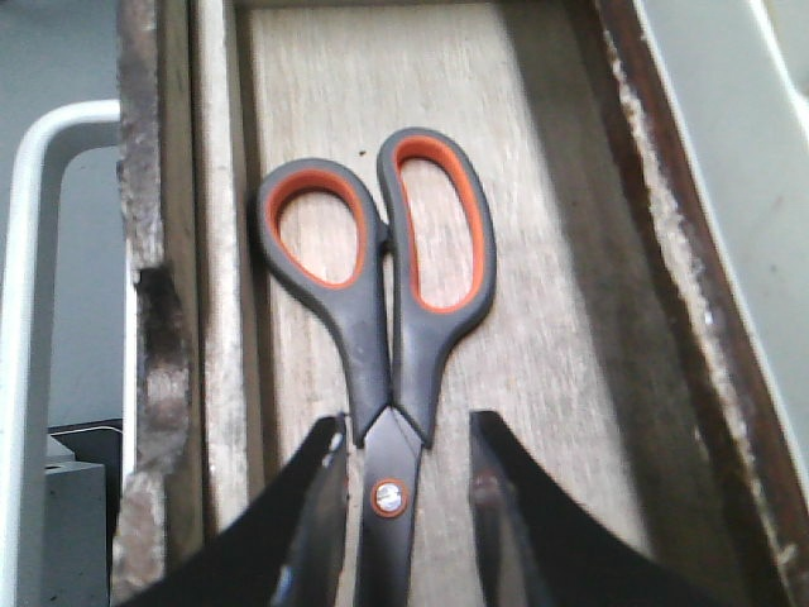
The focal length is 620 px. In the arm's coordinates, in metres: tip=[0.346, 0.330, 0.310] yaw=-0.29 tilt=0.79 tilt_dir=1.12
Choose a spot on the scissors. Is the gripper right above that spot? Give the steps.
Scissors: at (392, 397)
Going straight down, the gripper lands at: (375, 496)
Error right in the picture ~ 0.005 m
Error up in the picture ~ 0.028 m
Picture right, in the arm's axes = (cos(yaw), sin(yaw)) = (cos(-0.29), sin(-0.29)) = (0.958, -0.286)
Picture up, in the arm's axes = (-sin(yaw), cos(yaw)) = (0.286, 0.958)
Move = error right * picture right + error up * picture up = 0.005 * (0.958, -0.286) + 0.028 * (0.286, 0.958) = (0.013, 0.025) m
New position = tip + move = (0.346, 0.330) + (0.013, 0.025) = (0.359, 0.355) m
Length of the move = sqrt(0.013**2 + 0.025**2) = 0.028 m
Lined up (within 0.02 m)? 0.028 >= 0.02, so no
